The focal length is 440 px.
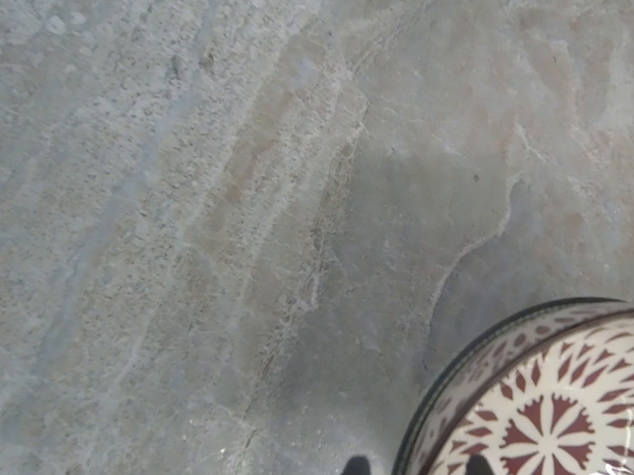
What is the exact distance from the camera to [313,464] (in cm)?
16.8

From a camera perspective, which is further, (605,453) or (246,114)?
(246,114)

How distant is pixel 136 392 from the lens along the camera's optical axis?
172 mm

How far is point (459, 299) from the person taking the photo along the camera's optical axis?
16.7 cm

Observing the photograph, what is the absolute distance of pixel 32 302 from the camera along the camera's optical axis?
17.6 cm

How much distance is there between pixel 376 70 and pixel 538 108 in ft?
0.230

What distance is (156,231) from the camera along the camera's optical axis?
0.175m

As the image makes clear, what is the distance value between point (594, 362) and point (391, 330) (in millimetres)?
73

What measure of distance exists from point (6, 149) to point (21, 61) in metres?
0.030

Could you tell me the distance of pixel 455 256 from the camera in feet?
0.551

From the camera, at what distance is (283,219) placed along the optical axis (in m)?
0.172

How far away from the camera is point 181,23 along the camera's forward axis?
0.177 metres

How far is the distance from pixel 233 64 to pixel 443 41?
0.083 metres

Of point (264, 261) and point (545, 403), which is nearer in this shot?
point (545, 403)

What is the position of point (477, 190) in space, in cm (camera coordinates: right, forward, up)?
(6.6, 16.9, 1.8)

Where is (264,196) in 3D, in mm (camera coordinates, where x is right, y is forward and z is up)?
(-17, 173, 14)

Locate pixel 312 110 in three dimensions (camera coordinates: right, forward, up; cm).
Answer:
(0.0, 17.3, 4.6)

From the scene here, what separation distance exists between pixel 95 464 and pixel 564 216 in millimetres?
193

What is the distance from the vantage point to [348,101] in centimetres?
17.3

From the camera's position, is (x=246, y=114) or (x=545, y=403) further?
(x=246, y=114)

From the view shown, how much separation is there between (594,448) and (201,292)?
0.145m
